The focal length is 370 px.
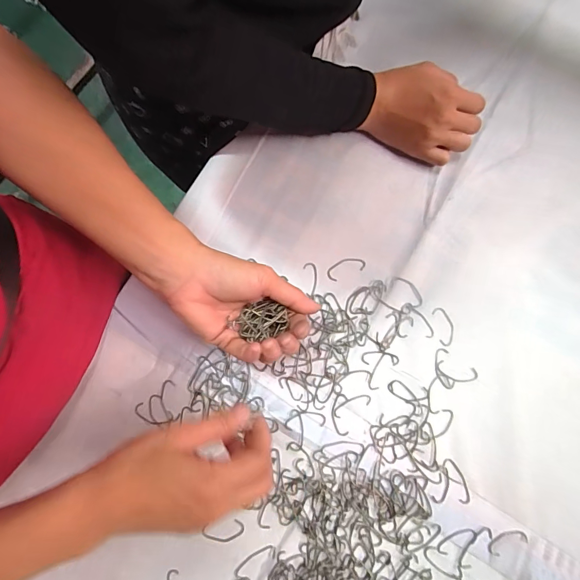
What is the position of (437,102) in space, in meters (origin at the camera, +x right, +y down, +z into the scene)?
(0.140, -0.179, 0.356)

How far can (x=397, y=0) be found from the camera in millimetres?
442

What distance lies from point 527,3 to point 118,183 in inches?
19.83

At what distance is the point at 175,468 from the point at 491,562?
301 millimetres

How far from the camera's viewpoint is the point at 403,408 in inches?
14.06

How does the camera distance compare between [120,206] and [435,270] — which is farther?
[435,270]

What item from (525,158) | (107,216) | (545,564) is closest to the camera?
(107,216)

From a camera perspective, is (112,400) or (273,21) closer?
(273,21)

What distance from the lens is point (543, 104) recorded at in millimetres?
413

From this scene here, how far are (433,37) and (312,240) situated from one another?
28.9 centimetres

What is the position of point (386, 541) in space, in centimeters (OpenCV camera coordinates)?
(8.7, 22.7, 33.8)

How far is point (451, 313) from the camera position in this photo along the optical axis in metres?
0.371

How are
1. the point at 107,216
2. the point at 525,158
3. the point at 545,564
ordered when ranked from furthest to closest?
the point at 525,158 > the point at 545,564 > the point at 107,216

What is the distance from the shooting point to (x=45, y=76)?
0.257m

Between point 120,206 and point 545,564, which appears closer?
point 120,206

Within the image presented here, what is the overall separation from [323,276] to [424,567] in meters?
0.278

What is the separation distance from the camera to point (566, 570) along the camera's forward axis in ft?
1.090

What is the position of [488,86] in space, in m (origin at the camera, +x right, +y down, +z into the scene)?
(0.219, -0.226, 0.415)

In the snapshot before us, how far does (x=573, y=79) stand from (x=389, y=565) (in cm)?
54.6

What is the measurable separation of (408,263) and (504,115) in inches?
7.93

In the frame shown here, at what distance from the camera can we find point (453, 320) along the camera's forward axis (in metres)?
0.371

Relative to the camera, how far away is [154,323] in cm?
37.3

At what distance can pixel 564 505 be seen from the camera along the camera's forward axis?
13.59 inches
